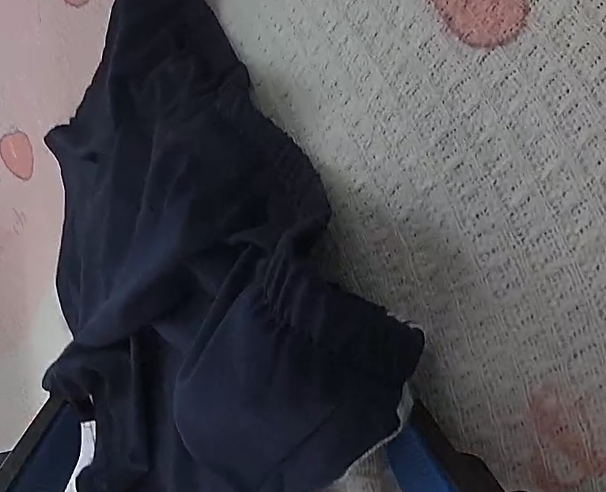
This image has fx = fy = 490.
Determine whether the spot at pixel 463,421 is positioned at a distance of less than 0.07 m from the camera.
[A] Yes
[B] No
B
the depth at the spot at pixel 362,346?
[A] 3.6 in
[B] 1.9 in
A
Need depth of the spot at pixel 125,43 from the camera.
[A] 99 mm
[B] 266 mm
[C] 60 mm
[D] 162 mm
D
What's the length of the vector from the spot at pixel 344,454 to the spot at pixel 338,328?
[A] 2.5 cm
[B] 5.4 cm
A
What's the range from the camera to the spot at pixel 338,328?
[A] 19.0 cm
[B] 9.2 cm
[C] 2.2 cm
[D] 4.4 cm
B
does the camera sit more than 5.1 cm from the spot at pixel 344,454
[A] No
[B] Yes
B
